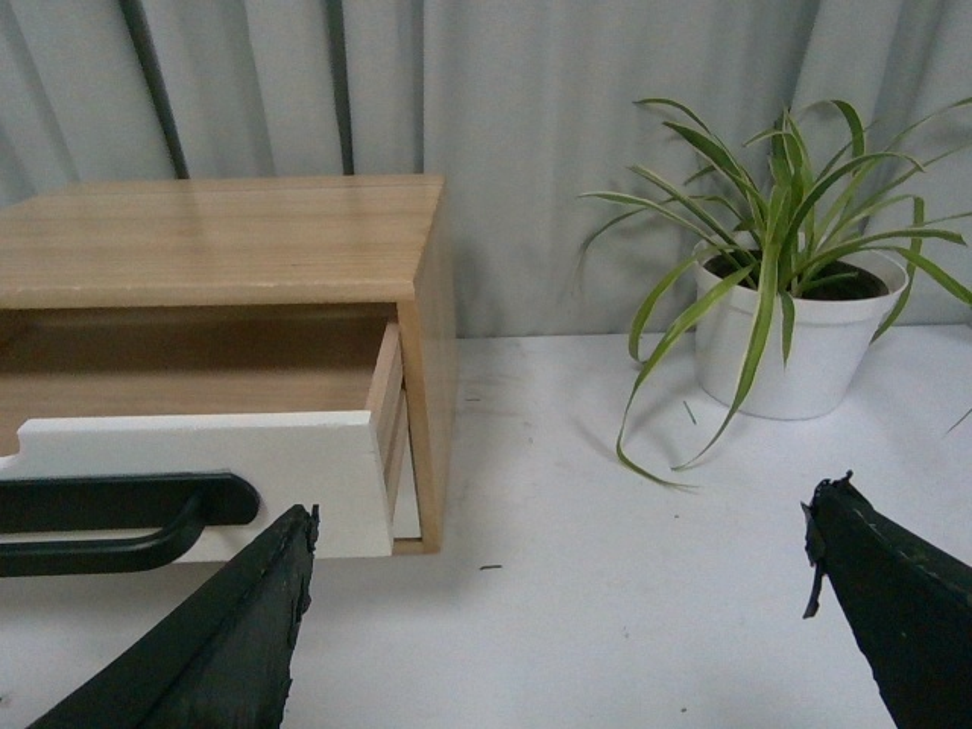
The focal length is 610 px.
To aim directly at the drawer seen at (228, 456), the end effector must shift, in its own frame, down.
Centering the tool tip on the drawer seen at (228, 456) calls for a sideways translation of 11.4 centimeters left.
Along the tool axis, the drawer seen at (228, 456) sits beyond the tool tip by 12.1 centimeters.
